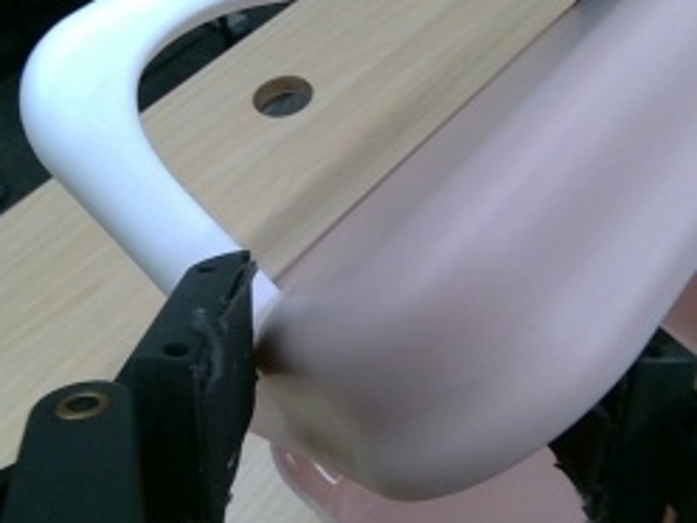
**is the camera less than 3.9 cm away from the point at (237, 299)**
No

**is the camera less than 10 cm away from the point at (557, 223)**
Yes

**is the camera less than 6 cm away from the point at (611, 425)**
No

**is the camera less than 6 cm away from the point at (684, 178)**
No

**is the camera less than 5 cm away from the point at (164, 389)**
No

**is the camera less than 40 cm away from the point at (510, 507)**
Yes

